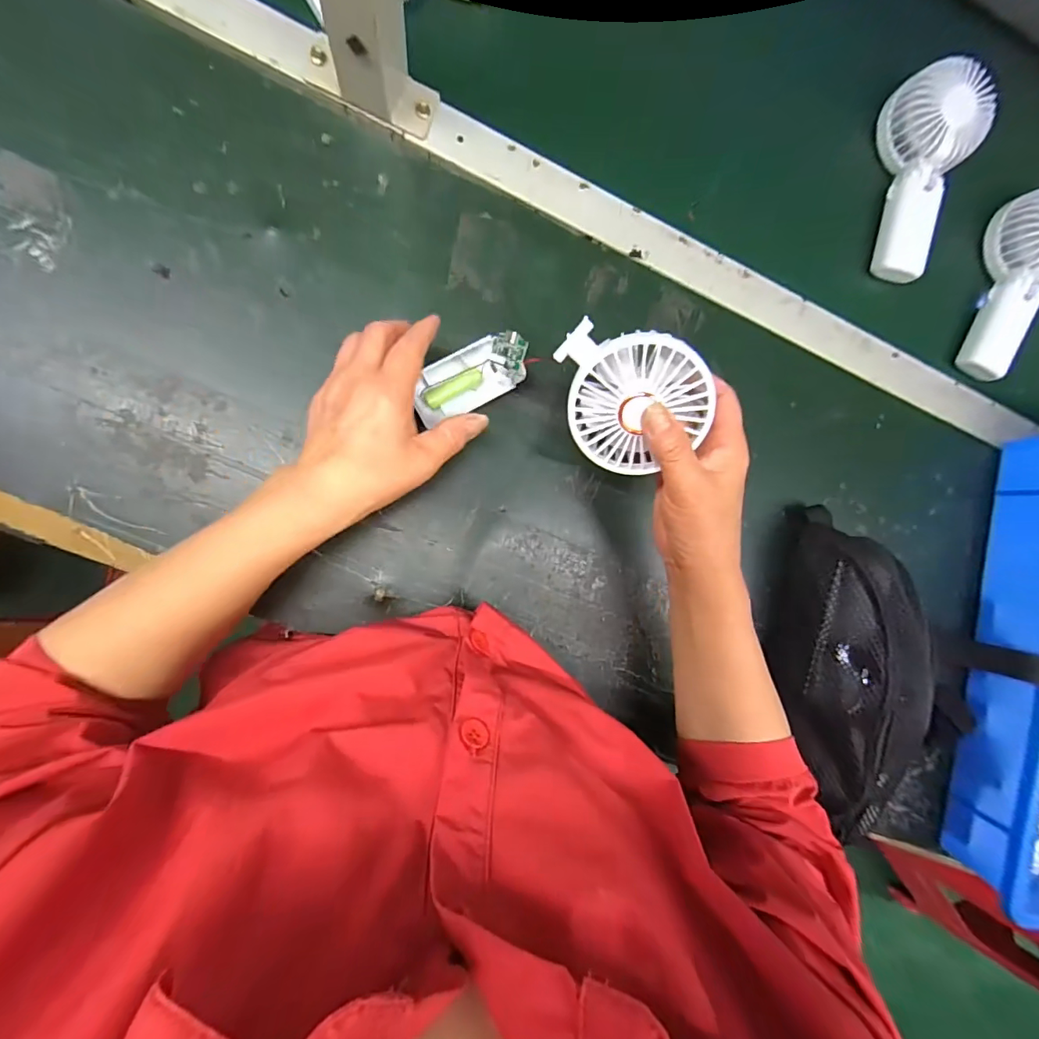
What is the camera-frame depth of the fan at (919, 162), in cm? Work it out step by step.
Edge pixels: (971, 57), (870, 274)
True size across the line of sight ~ 22.5 cm
Size in the image = sqrt((971 - 870)**2 + (274 - 57)**2) = 239 px
Focal length ~ 490 px
Distance from the camera = focal length * true size / size in the image = 490 * 22.5 / 239 = 46.1 cm
